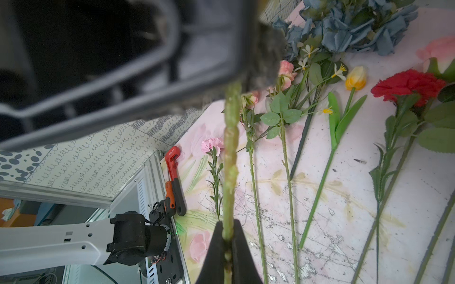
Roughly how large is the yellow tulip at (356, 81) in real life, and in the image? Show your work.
True span ≈ 4.3 cm
Edge pixels: (356, 66), (356, 90)
Span in pixels = 90 - 66 = 24 px
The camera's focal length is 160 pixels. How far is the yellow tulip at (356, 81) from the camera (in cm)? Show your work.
Depth = focal length × true span / span in pixels = 160 × 4.3 / 24 = 28.7 cm
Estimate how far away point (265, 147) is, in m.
0.38
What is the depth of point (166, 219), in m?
0.45
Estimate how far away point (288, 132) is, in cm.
35.7
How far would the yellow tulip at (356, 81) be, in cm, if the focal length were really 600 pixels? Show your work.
Depth = focal length × true span / span in pixels = 600 × 4.3 / 24 = 107.5 cm
